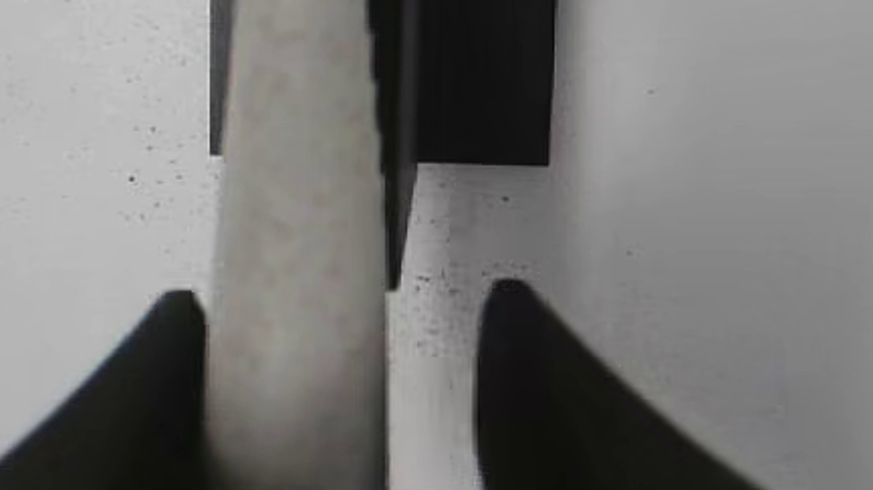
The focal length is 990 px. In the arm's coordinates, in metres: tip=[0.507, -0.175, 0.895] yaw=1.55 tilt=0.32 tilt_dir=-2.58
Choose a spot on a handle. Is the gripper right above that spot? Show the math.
Handle: at (297, 218)
Going straight down, the gripper lands at: (347, 365)
Error right in the picture ≈ 0.000 m
Error up in the picture ≈ 0.025 m
Picture right, in the arm's axes = (cos(yaw), sin(yaw)) = (cos(1.55), sin(1.55)) = (0.021, 1.000)
Picture up, in the arm's axes = (-sin(yaw), cos(yaw)) = (-1.000, 0.021)
Move = error right × picture right + error up × picture up = 0.000 × (0.021, 1.000) + 0.025 × (-1.000, 0.021) = (-0.025, 0.001) m
Goal = tip + move = (0.507, -0.175) + (-0.025, 0.001) = (0.482, -0.174) m
Length of the move = √((-0.025)² + 0.001²) = 0.025 m
Lined up (within 0.02 m)? 0.025 ≥ 0.02, so no
